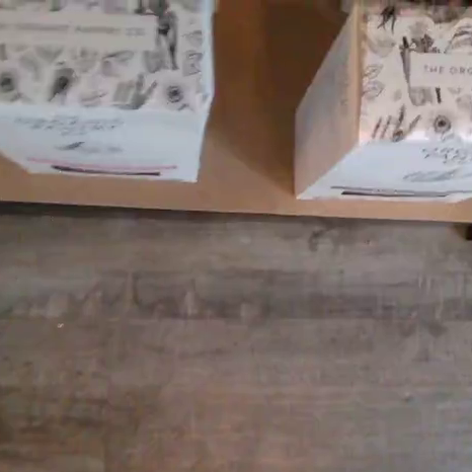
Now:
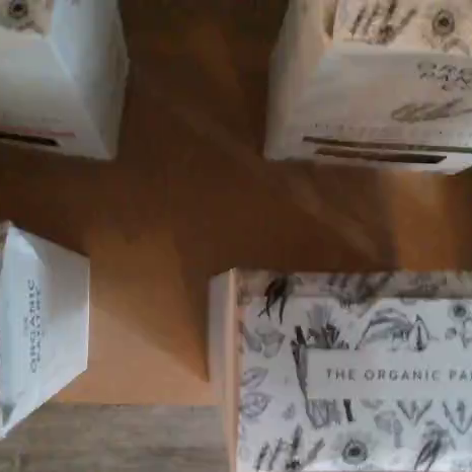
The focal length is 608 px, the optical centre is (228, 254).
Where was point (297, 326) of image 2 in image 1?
[403, 36]
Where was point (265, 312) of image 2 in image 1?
[382, 26]
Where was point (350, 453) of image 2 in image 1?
[439, 124]
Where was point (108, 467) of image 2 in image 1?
[203, 283]
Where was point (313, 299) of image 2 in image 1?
[415, 18]
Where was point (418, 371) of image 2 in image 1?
out of view
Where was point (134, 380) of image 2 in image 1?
[233, 192]
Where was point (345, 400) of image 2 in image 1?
[436, 87]
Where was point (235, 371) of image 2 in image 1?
[359, 68]
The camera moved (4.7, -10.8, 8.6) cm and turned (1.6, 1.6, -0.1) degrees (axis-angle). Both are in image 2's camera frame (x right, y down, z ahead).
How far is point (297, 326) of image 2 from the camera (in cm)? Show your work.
In image 1: (403, 36)
Lens distortion: small
With the camera's turn undone = (403, 36) rotated by (-1.6, -1.6, 0.1) degrees = (384, 57)
Shift in y = 57 - 326 = -269 px
Pixels from centre = 57 - 254 = -197 px
Depth = (focal length × move down - pixels from centre × move ahead) / shift = (608 × (-10.8) - (-197) × 8.6) / (-269) = (-6566.4 - (-1694.2)) / (-269) = -4872.2 / (-269) = 18.1 cm
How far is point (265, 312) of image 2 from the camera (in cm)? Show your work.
In image 1: (382, 26)
Lens distortion: small
With the camera's turn undone = (382, 26) rotated by (-1.6, -1.6, 0.1) degrees = (363, 47)
Shift in y = 47 - 312 = -265 px
Pixels from centre = 47 - 254 = -207 px
Depth = (focal length × move down - pixels from centre × move ahead) / shift = (608 × (-10.8) - (-207) × 8.6) / (-265) = (-6566.4 - (-1780.2)) / (-265) = -4786.2 / (-265) = 18.1 cm
